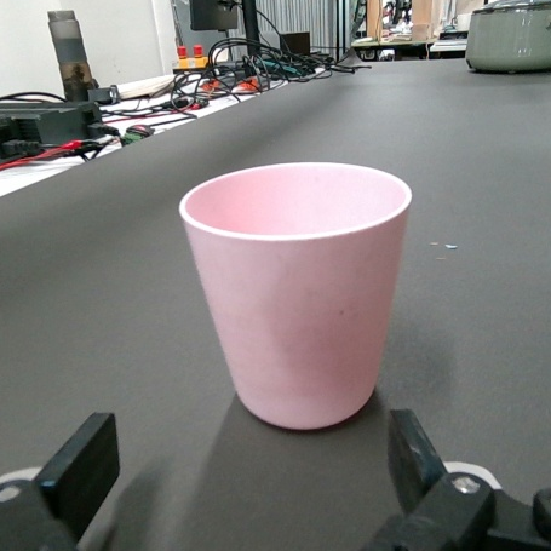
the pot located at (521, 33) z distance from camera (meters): 1.061
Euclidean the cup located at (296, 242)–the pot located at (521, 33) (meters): 1.201
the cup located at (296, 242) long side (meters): 0.099
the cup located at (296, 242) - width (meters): 0.064
